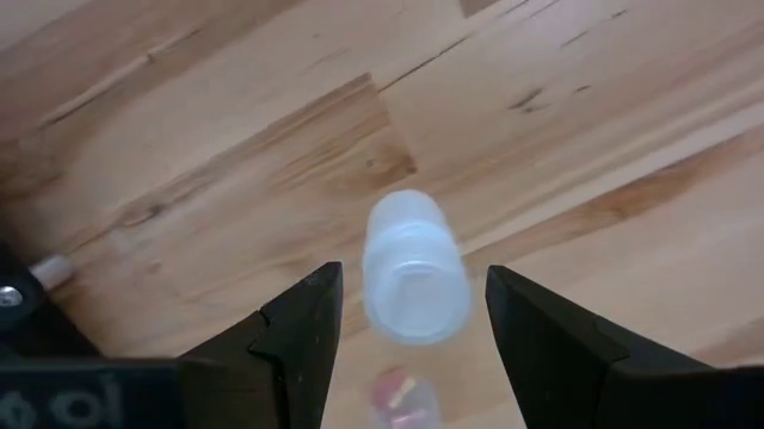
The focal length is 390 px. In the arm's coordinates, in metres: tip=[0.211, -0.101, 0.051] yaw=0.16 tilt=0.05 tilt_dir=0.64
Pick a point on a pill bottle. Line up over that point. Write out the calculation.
Pill bottle: pixel (413, 272)
Where the gripper would land: (420, 282)
Gap right in the image: about -0.001 m
Gap up in the image: about 0.003 m
Image right, in the arm's axes = (cos(yaw), sin(yaw)) = (cos(0.16), sin(0.16)) = (0.987, 0.159)
Image up, in the arm's axes = (-sin(yaw), cos(yaw)) = (-0.159, 0.987)
Move = gap right * image right + gap up * image up = -0.001 * (0.987, 0.159) + 0.003 * (-0.159, 0.987) = (-0.001, 0.003) m
New position = tip + move = (0.211, -0.101) + (-0.001, 0.003) = (0.210, -0.098) m
Length of the move = sqrt((-0.001)^2 + 0.003^2) = 0.003 m
Lined up to begin with (within 0.02 m)? 0.003 < 0.02, so yes
